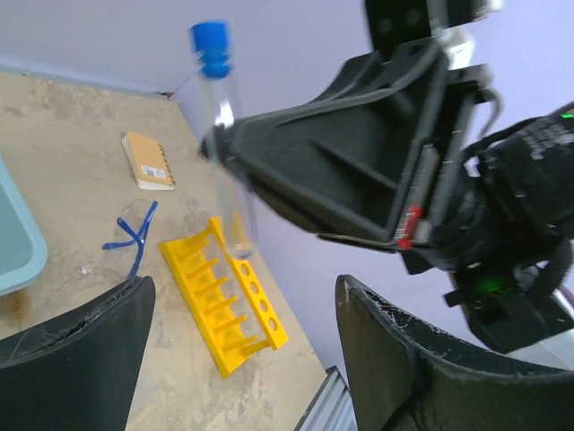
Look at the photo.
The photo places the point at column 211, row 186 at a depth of 32.5 inches.
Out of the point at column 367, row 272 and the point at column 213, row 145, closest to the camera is the point at column 213, row 145.
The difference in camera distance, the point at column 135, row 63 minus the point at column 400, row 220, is 21.8 inches.
